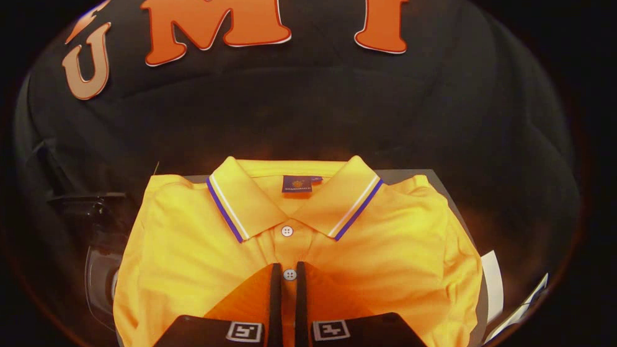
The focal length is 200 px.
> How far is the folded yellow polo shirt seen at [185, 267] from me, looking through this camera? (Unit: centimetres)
about 12.4 centimetres
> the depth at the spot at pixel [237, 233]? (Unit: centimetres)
about 15.0 centimetres
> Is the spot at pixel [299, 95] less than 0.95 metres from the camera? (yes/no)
yes
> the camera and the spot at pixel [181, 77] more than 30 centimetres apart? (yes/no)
yes
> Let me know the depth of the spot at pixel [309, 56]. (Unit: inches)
about 17.5 inches
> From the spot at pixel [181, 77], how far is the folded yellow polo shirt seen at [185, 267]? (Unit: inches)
about 21.7 inches
